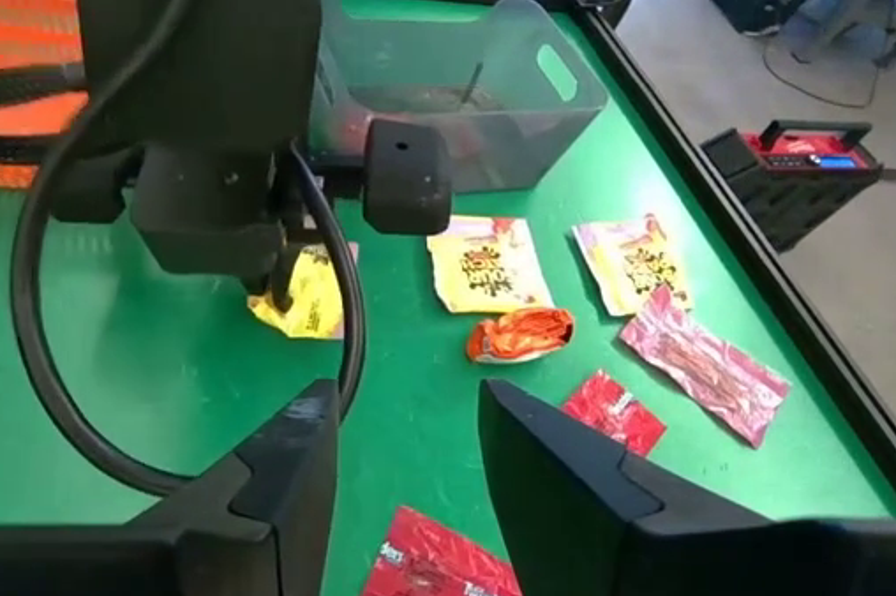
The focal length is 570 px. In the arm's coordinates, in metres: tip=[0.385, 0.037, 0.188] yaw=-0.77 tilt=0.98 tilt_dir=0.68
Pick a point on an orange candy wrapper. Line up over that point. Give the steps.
Orange candy wrapper: pixel (514, 339)
Where the gripper would land: (315, 590)
Offset right in the picture: about 0.110 m
Offset up in the picture: about 0.140 m
Picture right, in the arm's axes = (cos(yaw), sin(yaw)) = (cos(-0.77), sin(-0.77)) = (0.718, -0.696)
Picture up, in the arm's axes = (-sin(yaw), cos(yaw)) = (0.696, 0.718)
Move = offset right * picture right + offset up * picture up = 0.110 * (0.718, -0.696) + 0.140 * (0.696, 0.718) = (0.176, 0.024) m
Goal = tip + move = (0.385, 0.037) + (0.176, 0.024) = (0.561, 0.061) m
Length of the move = sqrt(0.176^2 + 0.024^2) = 0.178 m
Lined up before moving (within 0.02 m)? 0.178 >= 0.02, so no
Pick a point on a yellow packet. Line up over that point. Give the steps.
Yellow packet: pixel (489, 281)
Where the gripper would land: (315, 590)
Offset right in the picture: about 0.103 m
Offset up in the picture: about 0.189 m
Picture right, in the arm's axes = (cos(yaw), sin(yaw)) = (cos(-0.77), sin(-0.77)) = (0.718, -0.696)
Picture up, in the arm's axes = (-sin(yaw), cos(yaw)) = (0.696, 0.718)
Move = offset right * picture right + offset up * picture up = 0.103 * (0.718, -0.696) + 0.189 * (0.696, 0.718) = (0.205, 0.064) m
Goal = tip + move = (0.385, 0.037) + (0.205, 0.064) = (0.590, 0.101) m
Length of the move = sqrt(0.205^2 + 0.064^2) = 0.215 m
Lined up before moving (within 0.02 m)? 0.215 >= 0.02, so no
